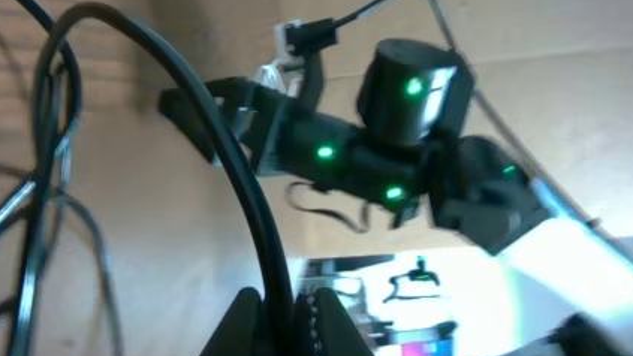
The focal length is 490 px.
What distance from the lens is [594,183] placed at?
1.043m

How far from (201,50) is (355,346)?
0.486m

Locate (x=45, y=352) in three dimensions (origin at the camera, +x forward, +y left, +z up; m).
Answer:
(0.254, 0.143, -0.092)

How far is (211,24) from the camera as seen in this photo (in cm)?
54.9

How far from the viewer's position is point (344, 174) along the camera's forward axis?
370 millimetres

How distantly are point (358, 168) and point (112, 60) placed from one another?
0.634ft

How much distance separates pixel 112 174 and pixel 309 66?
0.569 feet

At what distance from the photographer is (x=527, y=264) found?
1.292 ft

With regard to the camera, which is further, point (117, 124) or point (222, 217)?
point (222, 217)

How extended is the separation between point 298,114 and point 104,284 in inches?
7.26

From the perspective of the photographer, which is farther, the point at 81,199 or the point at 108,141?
the point at 108,141

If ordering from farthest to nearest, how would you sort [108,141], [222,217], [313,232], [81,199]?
[313,232], [222,217], [108,141], [81,199]

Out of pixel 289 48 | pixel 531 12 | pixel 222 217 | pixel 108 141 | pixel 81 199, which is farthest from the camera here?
pixel 531 12

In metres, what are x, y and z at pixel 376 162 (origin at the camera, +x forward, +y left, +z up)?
(0.363, -0.044, 0.012)

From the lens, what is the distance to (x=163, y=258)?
0.402 metres

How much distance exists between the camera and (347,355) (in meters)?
0.069

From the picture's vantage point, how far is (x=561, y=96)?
99.2 centimetres

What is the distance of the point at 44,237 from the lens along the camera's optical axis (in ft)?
0.837

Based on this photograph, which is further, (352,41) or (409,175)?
(352,41)

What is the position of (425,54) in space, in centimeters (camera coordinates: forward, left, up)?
(33.8, -7.6, 8.6)

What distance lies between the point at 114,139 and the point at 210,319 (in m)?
0.242

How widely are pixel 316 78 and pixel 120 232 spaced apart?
7.67 inches

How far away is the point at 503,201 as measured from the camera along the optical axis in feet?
1.153
